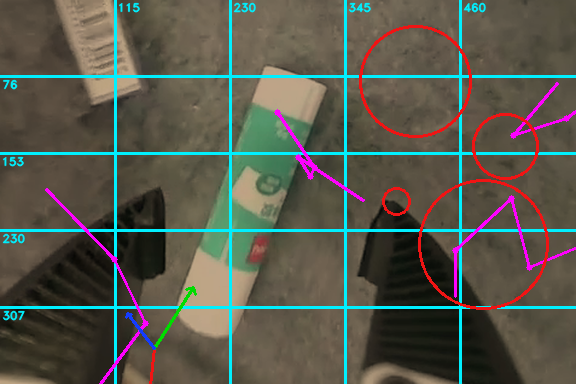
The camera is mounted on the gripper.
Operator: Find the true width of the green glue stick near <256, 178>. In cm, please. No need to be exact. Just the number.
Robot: 2
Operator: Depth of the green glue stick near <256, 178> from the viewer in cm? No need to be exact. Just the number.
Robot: 18
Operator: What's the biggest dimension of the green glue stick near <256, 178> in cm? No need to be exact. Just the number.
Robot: 9
